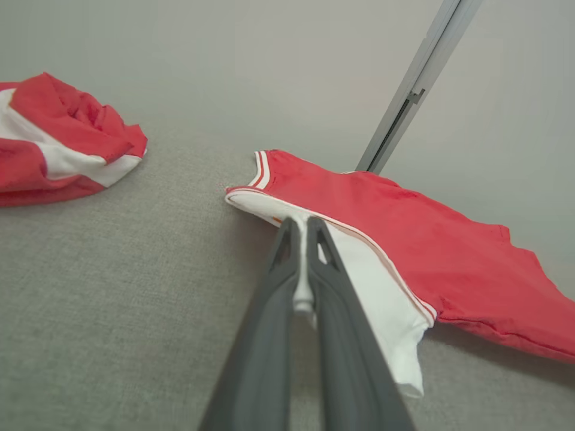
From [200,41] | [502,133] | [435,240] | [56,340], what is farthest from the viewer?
[502,133]

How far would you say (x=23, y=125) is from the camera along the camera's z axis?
0.215 m

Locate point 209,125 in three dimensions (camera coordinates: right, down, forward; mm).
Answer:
(-178, -209, 690)

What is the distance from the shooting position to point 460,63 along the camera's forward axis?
57.8cm

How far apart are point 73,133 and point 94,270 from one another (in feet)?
0.360

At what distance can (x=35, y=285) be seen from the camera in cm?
17.3

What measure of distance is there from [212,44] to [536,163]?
2.714 ft

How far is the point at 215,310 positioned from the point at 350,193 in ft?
0.702

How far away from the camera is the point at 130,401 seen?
5.71 inches

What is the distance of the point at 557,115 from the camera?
0.616 metres

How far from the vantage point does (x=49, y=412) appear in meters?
0.134

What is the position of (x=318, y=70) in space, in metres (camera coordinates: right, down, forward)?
(0.067, -0.307, 0.610)

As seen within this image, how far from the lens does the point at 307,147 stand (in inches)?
27.97

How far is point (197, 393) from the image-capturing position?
0.511ft

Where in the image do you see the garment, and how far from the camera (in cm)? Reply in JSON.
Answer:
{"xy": [436, 251], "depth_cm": 30.3}

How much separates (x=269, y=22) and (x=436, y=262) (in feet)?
1.793

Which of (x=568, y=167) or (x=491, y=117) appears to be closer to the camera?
(x=491, y=117)

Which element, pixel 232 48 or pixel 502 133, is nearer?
pixel 232 48
